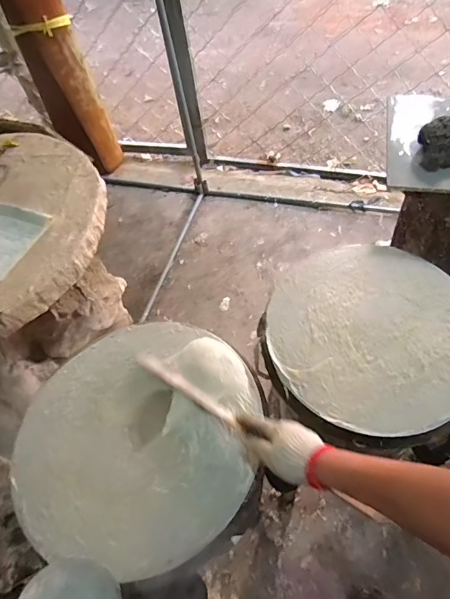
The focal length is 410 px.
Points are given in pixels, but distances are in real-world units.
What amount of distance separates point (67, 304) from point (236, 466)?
2.952 feet

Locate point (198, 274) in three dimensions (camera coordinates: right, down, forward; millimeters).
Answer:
(-115, -122, 1927)

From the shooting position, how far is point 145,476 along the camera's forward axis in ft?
2.115

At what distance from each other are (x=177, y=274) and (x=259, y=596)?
1250 millimetres

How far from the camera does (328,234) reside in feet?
6.371

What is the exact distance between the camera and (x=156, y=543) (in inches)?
23.35

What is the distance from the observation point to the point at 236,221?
6.742ft

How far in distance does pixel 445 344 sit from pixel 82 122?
7.047ft

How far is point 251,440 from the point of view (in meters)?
0.595

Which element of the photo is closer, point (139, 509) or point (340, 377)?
point (139, 509)

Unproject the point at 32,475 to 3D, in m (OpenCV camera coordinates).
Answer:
(-0.293, 0.271, 0.678)

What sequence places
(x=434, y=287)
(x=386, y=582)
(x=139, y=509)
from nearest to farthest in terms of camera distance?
(x=139, y=509)
(x=434, y=287)
(x=386, y=582)

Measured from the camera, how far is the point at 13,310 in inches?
39.15

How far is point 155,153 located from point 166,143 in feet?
0.314

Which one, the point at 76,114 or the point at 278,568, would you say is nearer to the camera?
the point at 278,568

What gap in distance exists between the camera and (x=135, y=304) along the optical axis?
186.7 cm

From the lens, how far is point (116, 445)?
674 millimetres

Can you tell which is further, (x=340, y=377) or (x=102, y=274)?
(x=102, y=274)

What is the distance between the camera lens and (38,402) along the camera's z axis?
29.49 inches

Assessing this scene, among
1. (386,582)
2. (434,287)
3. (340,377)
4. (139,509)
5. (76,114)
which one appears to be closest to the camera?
(139,509)

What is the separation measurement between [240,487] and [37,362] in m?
0.964

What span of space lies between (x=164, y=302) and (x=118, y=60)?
1478mm

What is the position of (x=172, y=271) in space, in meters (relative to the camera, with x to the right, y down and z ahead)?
(-0.238, -0.134, 1.932)
